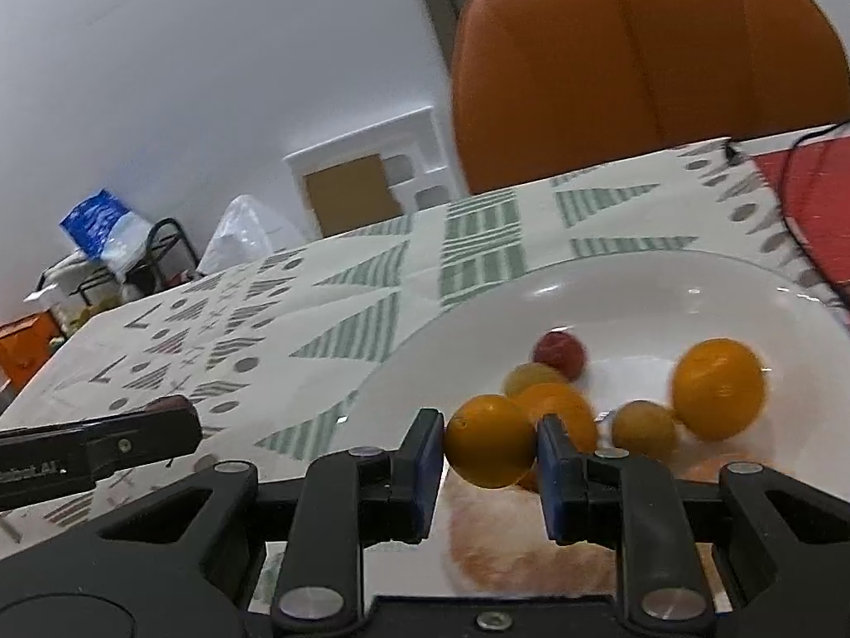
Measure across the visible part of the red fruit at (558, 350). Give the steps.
Physical size ≈ 2.3 cm
Opposite edges: (538, 340), (584, 364)
Apparent size = √((584 - 538)² + (364 - 340)²) = 52 px
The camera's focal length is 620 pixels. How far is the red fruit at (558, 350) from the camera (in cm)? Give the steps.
Distance from the camera = focal length × physical size / apparent size = 620 × 2.3 / 52 = 27.4 cm
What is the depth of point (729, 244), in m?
0.325
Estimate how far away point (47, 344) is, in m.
1.884
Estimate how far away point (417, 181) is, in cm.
172.5
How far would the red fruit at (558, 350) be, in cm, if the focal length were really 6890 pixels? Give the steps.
Distance from the camera = focal length × physical size / apparent size = 6890 × 2.3 / 52 = 304.7 cm
